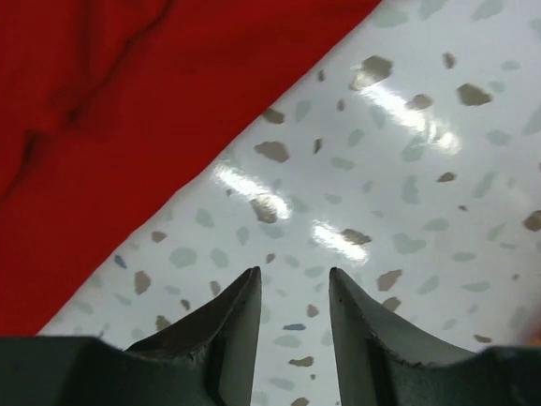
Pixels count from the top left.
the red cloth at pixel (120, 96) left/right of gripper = left
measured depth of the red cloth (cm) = 22
